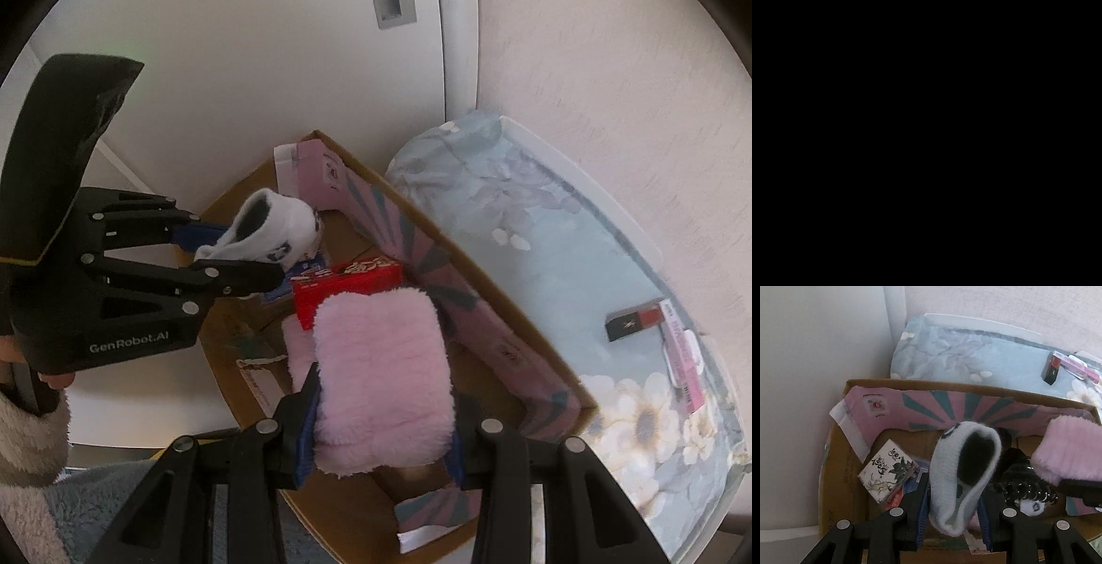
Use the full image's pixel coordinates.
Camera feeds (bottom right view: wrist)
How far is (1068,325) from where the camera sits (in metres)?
0.275

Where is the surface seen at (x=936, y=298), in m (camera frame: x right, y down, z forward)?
(0.002, -0.251, 0.290)

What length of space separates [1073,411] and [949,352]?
9.59 inches

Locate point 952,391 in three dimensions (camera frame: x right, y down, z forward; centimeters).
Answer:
(2.3, -3.8, 19.5)

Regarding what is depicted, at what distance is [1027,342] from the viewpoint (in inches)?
13.71

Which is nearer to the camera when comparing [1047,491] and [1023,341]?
[1047,491]

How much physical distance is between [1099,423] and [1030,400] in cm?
11.9

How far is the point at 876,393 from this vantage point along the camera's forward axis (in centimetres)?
19.4

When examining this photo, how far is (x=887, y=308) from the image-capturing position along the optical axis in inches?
11.24

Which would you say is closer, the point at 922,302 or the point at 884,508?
the point at 884,508

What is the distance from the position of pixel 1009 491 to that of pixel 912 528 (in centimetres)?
16.6

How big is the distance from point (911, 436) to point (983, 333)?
28.4 cm

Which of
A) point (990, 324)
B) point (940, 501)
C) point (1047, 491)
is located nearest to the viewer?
point (940, 501)

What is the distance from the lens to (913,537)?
0.064 m

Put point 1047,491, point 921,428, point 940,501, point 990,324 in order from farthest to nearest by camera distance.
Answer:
point 990,324 > point 921,428 > point 1047,491 > point 940,501

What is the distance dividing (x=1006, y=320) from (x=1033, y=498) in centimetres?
35.0

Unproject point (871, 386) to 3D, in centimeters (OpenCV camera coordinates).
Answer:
(-6.9, -4.5, 19.5)

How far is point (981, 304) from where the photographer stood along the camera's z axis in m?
0.292

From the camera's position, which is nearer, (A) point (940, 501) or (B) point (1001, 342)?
(A) point (940, 501)

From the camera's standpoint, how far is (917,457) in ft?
0.794

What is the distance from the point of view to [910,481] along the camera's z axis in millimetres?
217

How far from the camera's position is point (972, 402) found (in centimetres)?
20.3

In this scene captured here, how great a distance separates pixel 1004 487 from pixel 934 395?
0.450 feet
